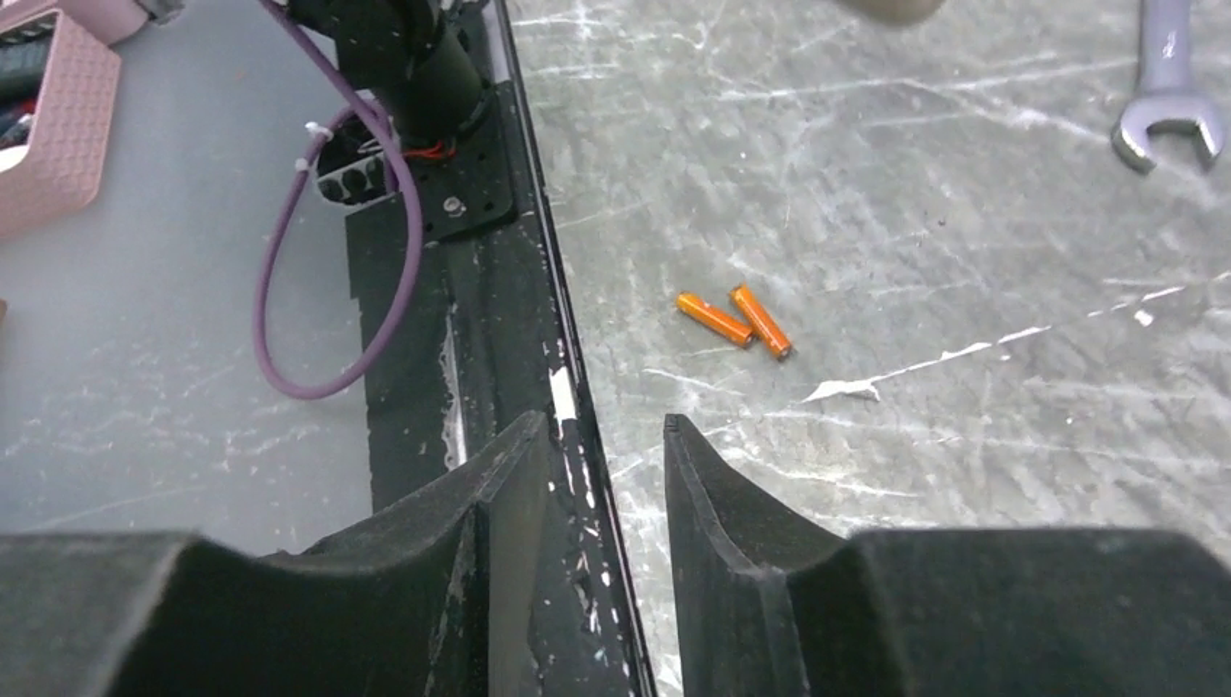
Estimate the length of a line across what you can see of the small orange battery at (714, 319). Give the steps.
Physical size ≈ 4.5 cm
Edge pixels: (678, 298), (752, 341)
Apparent size = sqrt((752 - 678)^2 + (341 - 298)^2) = 86 px
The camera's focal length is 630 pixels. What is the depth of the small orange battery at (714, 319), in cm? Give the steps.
Distance = focal length * physical size / apparent size = 630 * 4.5 / 86 = 33.0 cm
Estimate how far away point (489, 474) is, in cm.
10.3
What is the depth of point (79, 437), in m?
0.398
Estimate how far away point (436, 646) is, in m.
0.069
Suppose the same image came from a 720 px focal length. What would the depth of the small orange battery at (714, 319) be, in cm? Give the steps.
Distance = focal length * physical size / apparent size = 720 * 4.5 / 86 = 37.7 cm
